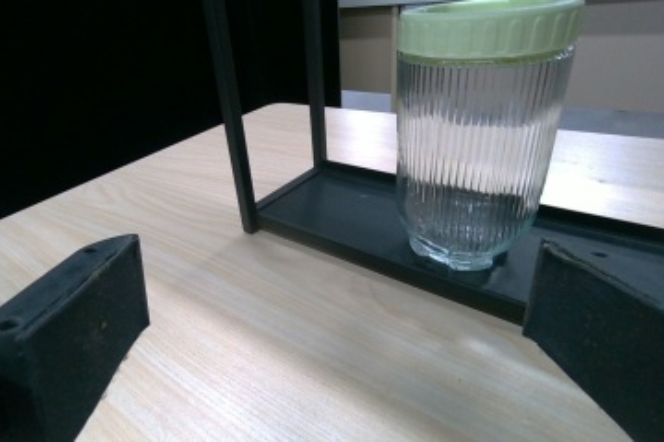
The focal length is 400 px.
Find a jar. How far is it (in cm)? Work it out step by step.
Location: (478, 139)
Endpoints: (397, 127), (553, 137)
Span in pixels = sqrt((553 - 397)^2 + (137 - 127)^2) = 156 px
Physical span ≈ 7.4 cm
Distance from the camera = focal length * physical span / span in pixels = 400 * 7.4 / 156 = 19.0 cm
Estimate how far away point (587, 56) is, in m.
1.255
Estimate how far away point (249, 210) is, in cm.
32.0
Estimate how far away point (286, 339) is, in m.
0.230
